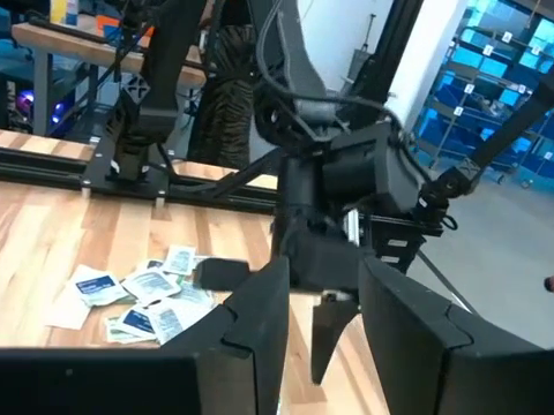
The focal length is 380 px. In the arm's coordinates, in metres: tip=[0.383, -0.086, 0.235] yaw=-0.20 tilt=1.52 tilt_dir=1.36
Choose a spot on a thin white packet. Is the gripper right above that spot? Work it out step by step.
Thin white packet: pixel (96, 284)
Going straight down, the gripper lands: below the image
Error right in the image ≈ -0.180 m
Error up in the image ≈ 0.251 m
Image right, in the arm's axes = (cos(yaw), sin(yaw)) = (cos(-0.20), sin(-0.20)) = (0.980, -0.199)
Image up, in the arm's axes = (-sin(yaw), cos(yaw)) = (0.199, 0.980)
Move = error right * image right + error up * image up = -0.180 * (0.980, -0.199) + 0.251 * (0.199, 0.980) = (-0.126, 0.282) m
Target = tip + move = (0.383, -0.086) + (-0.126, 0.282) = (0.257, 0.196) m
Length of the move = sqrt((-0.126)^2 + 0.282^2) = 0.309 m
Lined up (within 0.02 m)? 0.309 >= 0.02, so no
